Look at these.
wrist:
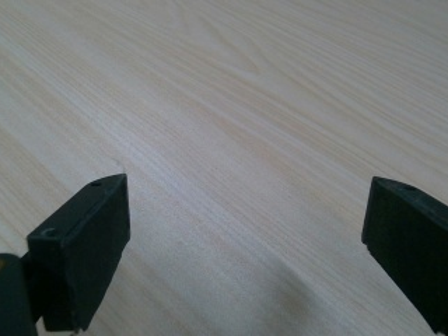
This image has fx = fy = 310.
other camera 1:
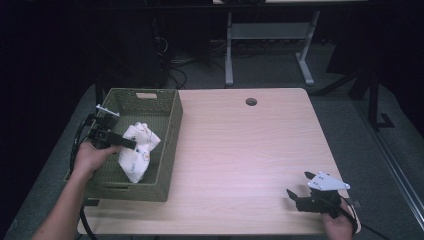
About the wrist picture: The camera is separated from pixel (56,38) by 7 in.
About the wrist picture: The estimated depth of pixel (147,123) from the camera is 6 in.
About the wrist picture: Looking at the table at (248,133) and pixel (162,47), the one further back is pixel (162,47).
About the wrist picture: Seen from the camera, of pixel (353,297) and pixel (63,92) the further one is pixel (63,92).
